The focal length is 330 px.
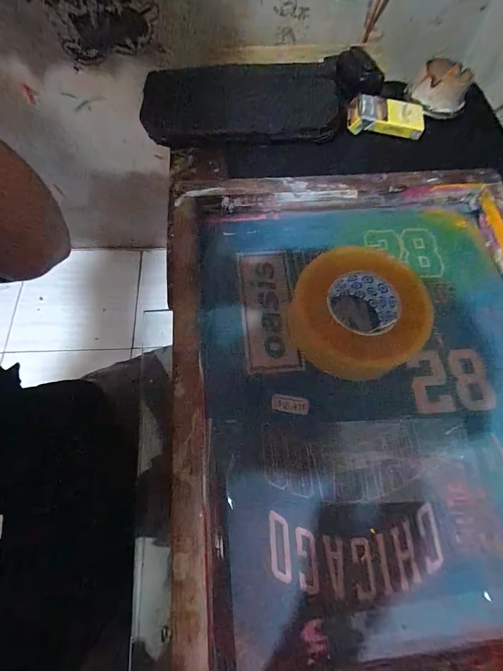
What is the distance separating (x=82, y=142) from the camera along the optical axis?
0.887 m

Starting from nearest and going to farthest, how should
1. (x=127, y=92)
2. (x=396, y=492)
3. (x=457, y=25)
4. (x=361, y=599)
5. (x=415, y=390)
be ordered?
(x=361, y=599) → (x=396, y=492) → (x=415, y=390) → (x=457, y=25) → (x=127, y=92)

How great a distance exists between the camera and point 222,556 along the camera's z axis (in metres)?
0.298

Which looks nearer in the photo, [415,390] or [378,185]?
[415,390]

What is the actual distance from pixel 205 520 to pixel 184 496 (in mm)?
27

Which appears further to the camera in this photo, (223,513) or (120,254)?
(120,254)

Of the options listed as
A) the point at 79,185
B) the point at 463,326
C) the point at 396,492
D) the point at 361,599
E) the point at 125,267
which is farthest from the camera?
the point at 125,267

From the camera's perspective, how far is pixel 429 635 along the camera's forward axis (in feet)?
0.949

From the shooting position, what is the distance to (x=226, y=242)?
0.438m

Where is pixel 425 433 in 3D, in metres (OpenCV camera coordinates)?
(0.187, 0.105, 0.357)

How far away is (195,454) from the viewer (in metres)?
0.304

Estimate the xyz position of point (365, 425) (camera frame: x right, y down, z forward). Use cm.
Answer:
(12.3, 9.7, 35.9)

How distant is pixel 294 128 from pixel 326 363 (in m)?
0.370

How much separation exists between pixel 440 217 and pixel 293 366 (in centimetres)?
31.6

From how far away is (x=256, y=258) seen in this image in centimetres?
44.0

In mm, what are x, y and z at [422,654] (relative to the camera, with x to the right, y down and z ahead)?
(145, 270, 282)

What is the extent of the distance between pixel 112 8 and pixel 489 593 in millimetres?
1019

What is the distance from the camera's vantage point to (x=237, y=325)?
1.305ft

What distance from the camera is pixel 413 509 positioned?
33.0 cm

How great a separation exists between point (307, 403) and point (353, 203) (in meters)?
0.287

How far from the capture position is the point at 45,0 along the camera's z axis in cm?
60.9

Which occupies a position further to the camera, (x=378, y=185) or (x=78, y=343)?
(x=78, y=343)

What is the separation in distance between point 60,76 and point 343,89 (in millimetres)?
624
